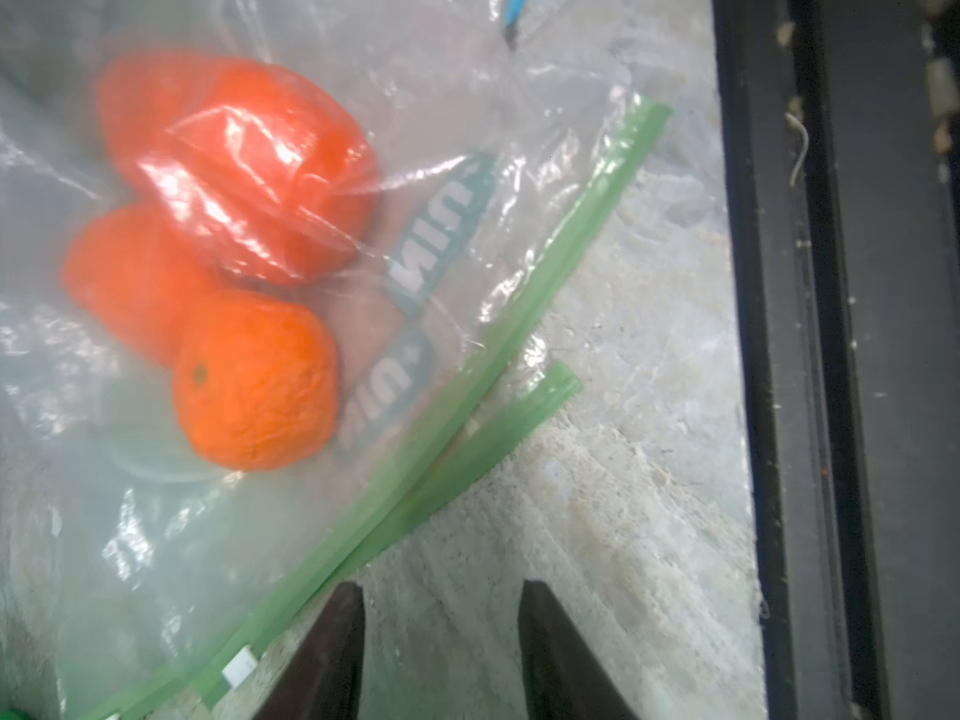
- How far must the arm move sideways so the gripper is aligned with the stiffer green zip strip at (524, 299) in metres?
- Just about 0.030 m right.
- Report the distance the stiffer green zip strip at (524, 299) lies ahead of the fingertips along the gripper's heading. I need it in metres.
- Still 0.080 m.
- Gripper-frame vertical error to the stiffer green zip strip at (524, 299) in metres?
- Moving 0.041 m up aligns it.
